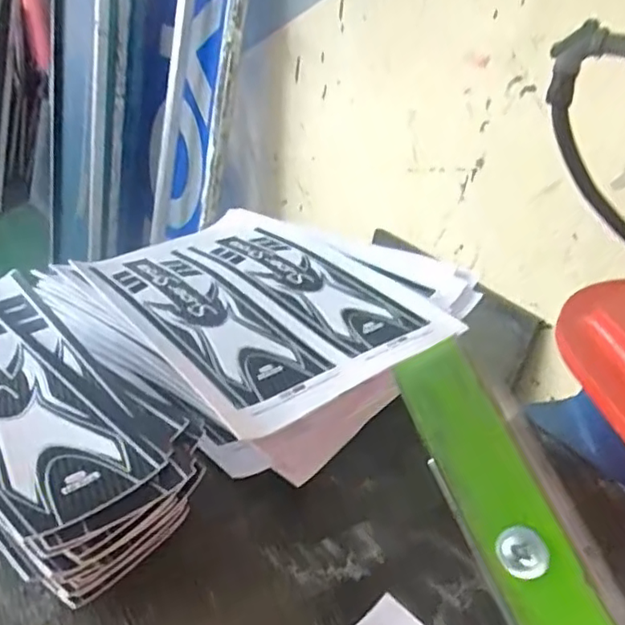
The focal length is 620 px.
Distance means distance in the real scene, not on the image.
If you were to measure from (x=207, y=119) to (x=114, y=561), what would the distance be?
1468mm

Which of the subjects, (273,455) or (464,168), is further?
(464,168)

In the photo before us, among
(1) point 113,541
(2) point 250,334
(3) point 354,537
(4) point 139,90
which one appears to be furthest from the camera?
(4) point 139,90

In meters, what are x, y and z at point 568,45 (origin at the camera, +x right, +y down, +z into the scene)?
(0.222, -0.231, 0.534)

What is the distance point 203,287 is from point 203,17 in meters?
1.34

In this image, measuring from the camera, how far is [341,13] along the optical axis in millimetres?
1320

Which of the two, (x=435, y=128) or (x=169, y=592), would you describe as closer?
(x=169, y=592)

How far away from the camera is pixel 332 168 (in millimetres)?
1640

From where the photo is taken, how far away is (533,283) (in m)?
1.07

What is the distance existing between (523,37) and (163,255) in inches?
27.83

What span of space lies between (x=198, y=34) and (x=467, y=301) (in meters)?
1.43

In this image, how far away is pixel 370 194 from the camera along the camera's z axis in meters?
1.48

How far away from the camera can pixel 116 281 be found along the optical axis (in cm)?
58.0

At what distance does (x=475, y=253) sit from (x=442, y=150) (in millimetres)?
209

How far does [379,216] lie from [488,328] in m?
0.42

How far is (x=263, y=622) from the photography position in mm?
361

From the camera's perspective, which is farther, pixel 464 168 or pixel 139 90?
pixel 139 90

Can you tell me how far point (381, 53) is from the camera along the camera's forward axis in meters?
1.23

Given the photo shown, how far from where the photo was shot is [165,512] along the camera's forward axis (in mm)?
380

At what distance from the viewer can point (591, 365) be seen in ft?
1.63

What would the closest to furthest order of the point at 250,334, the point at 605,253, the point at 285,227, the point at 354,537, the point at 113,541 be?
1. the point at 113,541
2. the point at 354,537
3. the point at 250,334
4. the point at 285,227
5. the point at 605,253

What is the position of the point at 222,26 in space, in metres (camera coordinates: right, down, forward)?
(-0.231, -0.738, 1.592)

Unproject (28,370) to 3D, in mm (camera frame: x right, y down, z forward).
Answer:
(-193, 40, 419)
